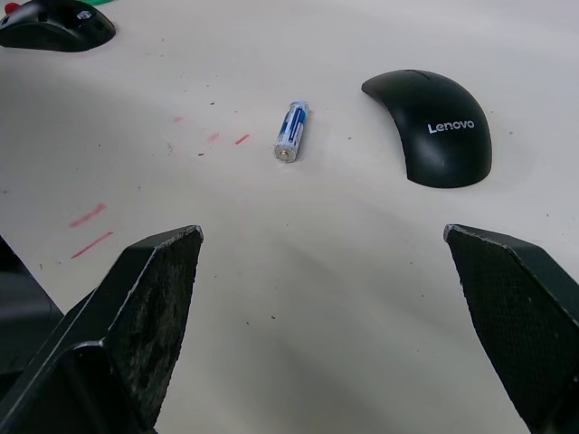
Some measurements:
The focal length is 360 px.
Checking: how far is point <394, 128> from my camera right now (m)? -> 0.24
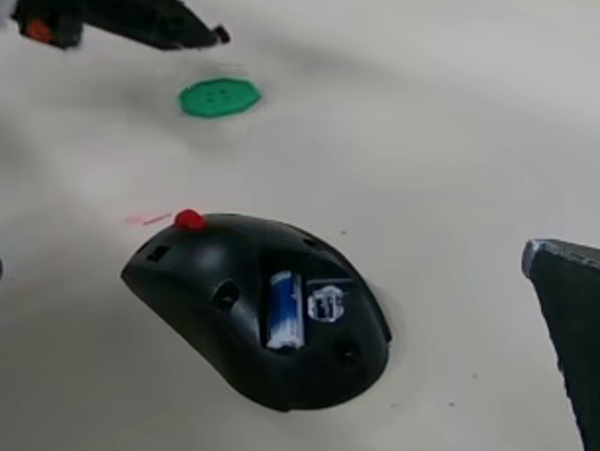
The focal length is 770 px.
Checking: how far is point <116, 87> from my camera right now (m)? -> 0.48
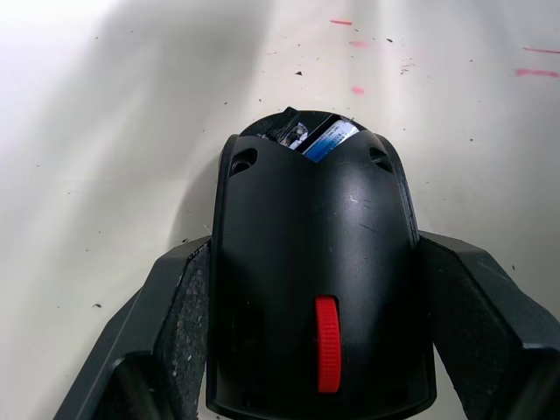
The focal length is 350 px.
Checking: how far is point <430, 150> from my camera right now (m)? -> 0.15
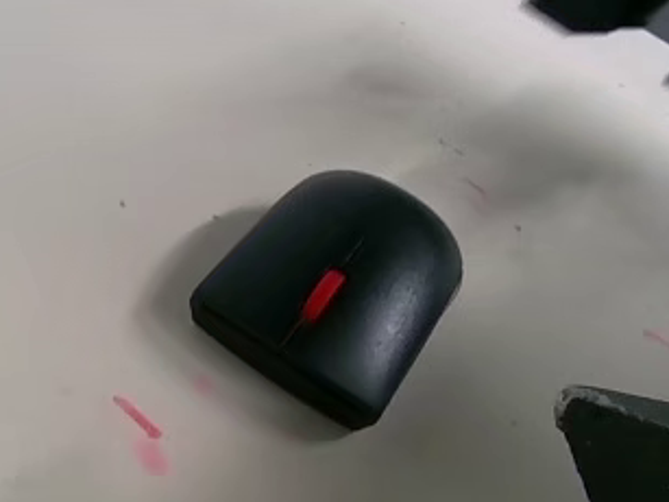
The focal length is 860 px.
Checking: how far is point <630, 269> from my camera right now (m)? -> 0.39
